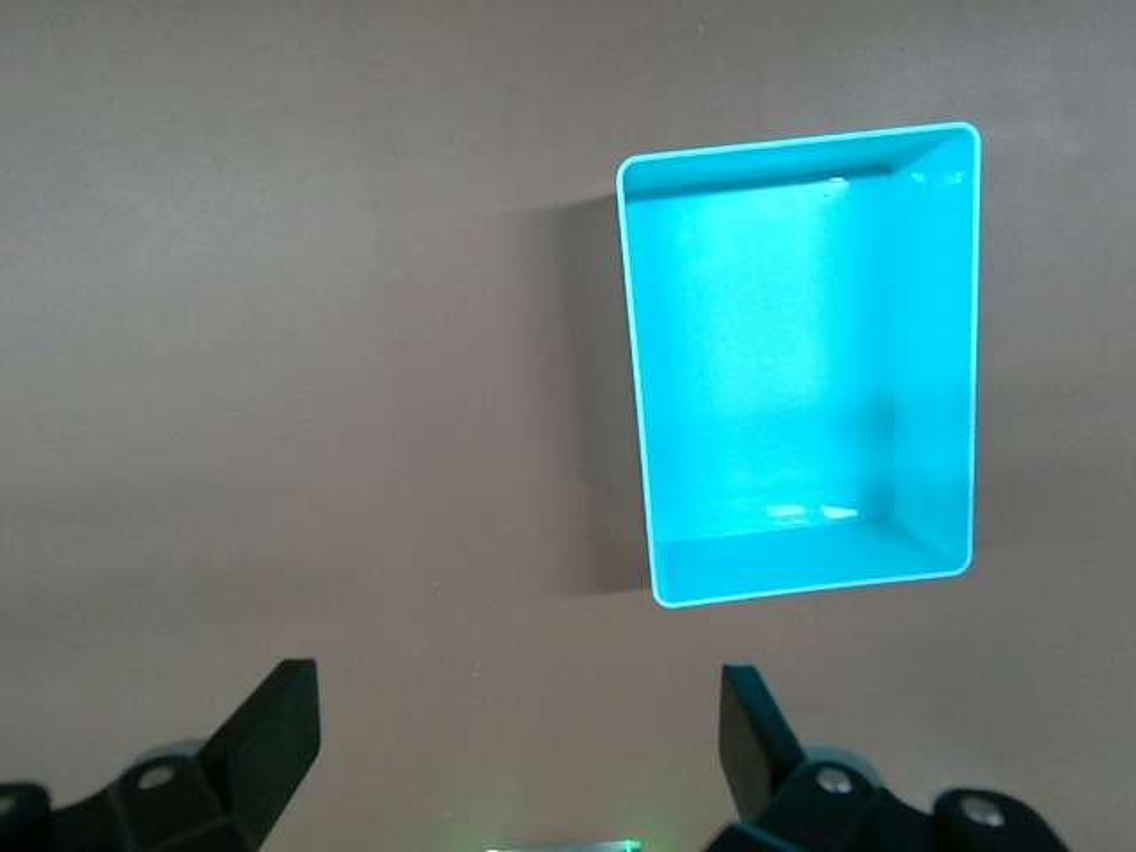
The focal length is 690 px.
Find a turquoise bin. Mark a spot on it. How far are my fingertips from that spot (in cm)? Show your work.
Where the fingertips would meet: pixel (527, 678), depth ~ 16.4 cm
Turquoise bin: pixel (803, 270), depth ~ 56.3 cm
Ahead = object depth - fingertip depth = 56.3 - 16.4 = 39.9 cm
Right of the fingertips ~ 20.1 cm
Down from the fingertips ~ -19.0 cm
Straight-line distance = sqrt(ahead**2 + right**2 + down**2) = sqrt(39.9**2 + 20.1**2 + (-19.0)**2) = 48.5 cm
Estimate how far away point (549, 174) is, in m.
0.55
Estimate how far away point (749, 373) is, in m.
0.58
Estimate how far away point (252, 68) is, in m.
0.52
